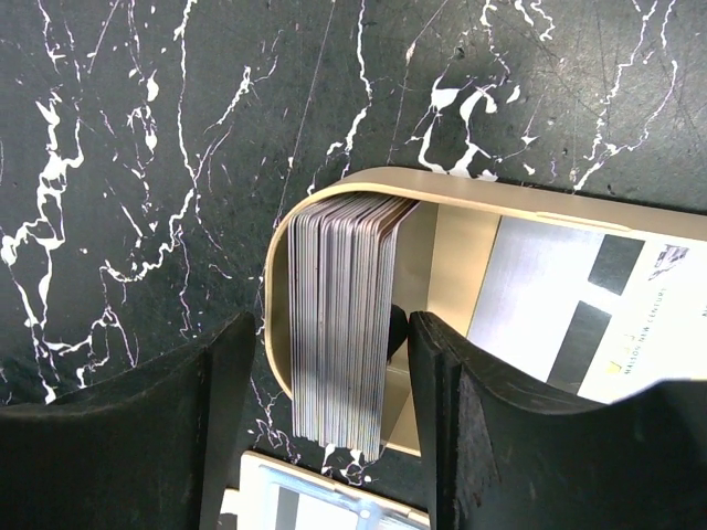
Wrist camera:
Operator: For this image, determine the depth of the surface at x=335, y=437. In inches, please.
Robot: 5.8 in
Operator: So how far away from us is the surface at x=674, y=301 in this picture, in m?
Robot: 0.159 m
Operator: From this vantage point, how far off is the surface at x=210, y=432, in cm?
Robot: 9.5 cm
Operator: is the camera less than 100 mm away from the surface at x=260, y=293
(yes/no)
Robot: no
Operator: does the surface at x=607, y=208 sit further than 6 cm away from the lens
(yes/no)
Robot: yes
